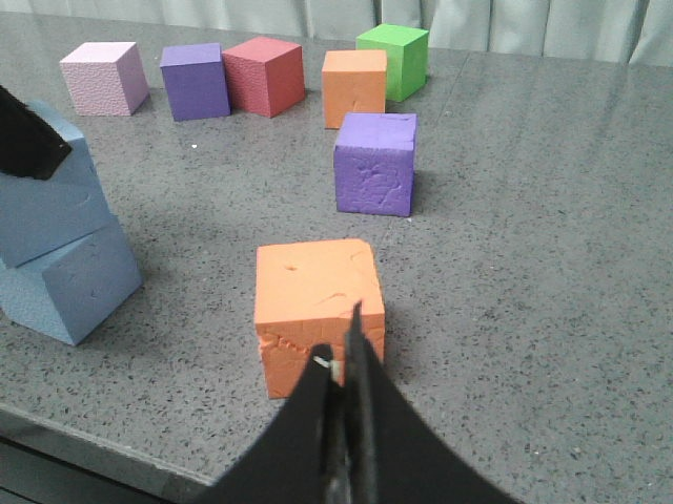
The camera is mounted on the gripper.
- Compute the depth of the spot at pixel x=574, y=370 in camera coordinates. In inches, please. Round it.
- 11 inches.
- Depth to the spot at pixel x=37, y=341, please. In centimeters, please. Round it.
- 32 centimeters.
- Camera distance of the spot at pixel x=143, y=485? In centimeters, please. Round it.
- 27 centimeters.
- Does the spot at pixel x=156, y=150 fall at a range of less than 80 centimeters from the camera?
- Yes.
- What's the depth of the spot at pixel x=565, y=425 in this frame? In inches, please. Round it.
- 10 inches.
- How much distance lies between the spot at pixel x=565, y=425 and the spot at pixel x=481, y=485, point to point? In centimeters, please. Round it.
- 23 centimeters.
